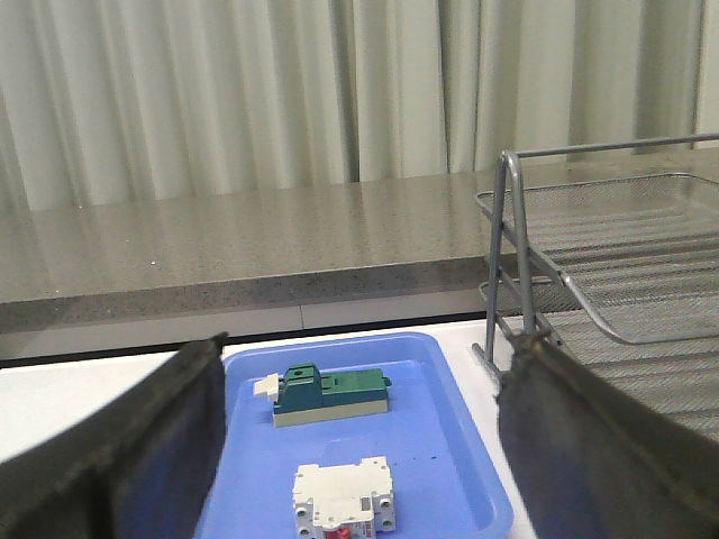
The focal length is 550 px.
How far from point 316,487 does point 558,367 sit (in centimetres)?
38.8

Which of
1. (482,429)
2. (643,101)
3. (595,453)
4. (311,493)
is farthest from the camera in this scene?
(643,101)

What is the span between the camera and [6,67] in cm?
116.5

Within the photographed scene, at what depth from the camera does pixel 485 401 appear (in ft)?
1.923

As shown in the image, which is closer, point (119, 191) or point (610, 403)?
point (610, 403)

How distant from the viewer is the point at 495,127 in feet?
4.133

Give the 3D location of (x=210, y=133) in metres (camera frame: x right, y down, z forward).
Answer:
(-0.327, -0.243, 1.206)

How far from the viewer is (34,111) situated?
121.3 centimetres

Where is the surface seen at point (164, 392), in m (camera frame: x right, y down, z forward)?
(-0.031, 0.023, 0.087)

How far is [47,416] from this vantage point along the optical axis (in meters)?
0.637

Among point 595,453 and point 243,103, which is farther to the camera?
point 243,103

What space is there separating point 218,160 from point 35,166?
411 mm

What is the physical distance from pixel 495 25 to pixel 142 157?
81.6cm

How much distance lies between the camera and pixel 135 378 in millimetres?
697

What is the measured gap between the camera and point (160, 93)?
3.910ft

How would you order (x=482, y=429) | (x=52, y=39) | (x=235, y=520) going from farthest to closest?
(x=52, y=39) > (x=482, y=429) > (x=235, y=520)

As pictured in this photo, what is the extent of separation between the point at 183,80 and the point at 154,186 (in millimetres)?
242

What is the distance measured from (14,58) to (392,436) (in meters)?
1.144

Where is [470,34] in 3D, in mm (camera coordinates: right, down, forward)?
(231, -442, 1164)

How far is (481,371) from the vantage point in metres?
0.641

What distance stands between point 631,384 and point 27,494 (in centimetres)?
60.4

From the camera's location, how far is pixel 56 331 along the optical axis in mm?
752

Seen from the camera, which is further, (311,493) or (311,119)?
(311,119)
